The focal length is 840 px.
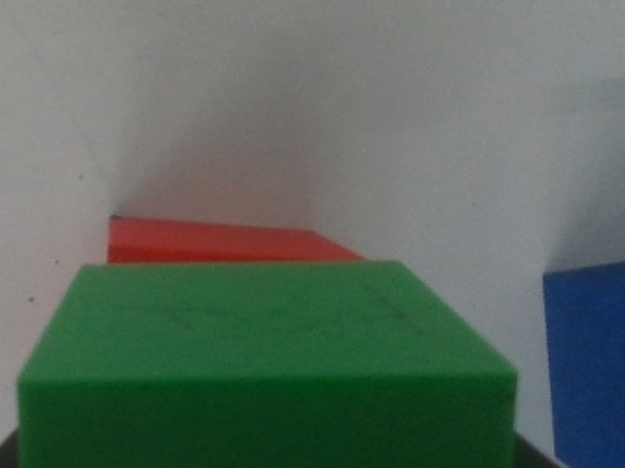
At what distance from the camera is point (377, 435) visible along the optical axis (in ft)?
0.290

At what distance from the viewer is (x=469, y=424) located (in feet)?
0.305

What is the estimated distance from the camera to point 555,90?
21.5 centimetres

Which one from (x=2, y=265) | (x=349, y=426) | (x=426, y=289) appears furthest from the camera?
(x=2, y=265)

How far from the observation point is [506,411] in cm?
9.6

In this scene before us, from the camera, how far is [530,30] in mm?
212

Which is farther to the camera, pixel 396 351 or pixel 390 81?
pixel 390 81

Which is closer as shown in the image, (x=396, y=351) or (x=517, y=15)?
(x=396, y=351)

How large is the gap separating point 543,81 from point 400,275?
9.6cm

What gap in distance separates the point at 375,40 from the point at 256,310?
0.368 feet

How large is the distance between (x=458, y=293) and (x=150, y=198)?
8.1cm

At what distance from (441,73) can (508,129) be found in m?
0.022

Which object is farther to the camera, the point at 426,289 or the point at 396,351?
the point at 426,289

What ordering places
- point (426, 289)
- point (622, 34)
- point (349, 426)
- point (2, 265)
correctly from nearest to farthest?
point (349, 426) < point (426, 289) < point (2, 265) < point (622, 34)

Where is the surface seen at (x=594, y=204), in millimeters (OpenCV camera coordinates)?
(70, -7, 221)

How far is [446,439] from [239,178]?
12.0 cm

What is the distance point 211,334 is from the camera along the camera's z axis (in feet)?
0.320

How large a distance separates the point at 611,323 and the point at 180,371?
135 mm

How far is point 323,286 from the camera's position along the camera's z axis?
12.7 cm

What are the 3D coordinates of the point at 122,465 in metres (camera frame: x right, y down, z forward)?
(-0.019, 0.024, 0.084)

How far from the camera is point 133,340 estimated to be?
9.5 cm

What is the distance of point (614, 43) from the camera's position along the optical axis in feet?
0.712

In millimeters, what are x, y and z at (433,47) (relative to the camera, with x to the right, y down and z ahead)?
(29, -45, 208)
